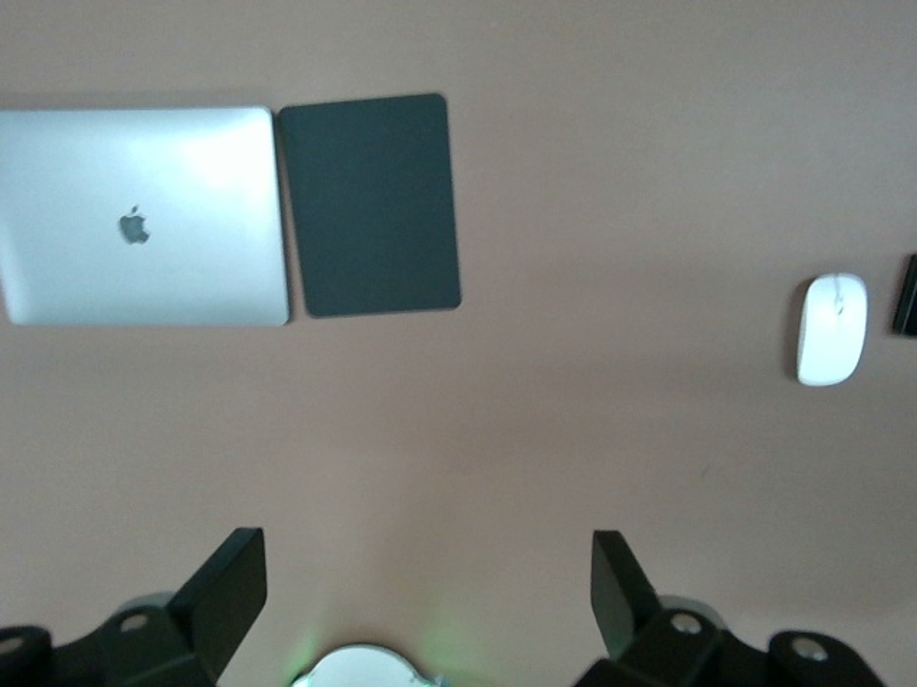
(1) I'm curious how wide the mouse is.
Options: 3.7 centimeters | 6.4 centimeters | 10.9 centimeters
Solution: 6.4 centimeters
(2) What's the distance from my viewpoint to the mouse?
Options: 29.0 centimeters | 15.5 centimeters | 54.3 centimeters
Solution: 54.3 centimeters
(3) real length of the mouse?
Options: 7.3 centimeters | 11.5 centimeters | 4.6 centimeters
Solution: 11.5 centimeters
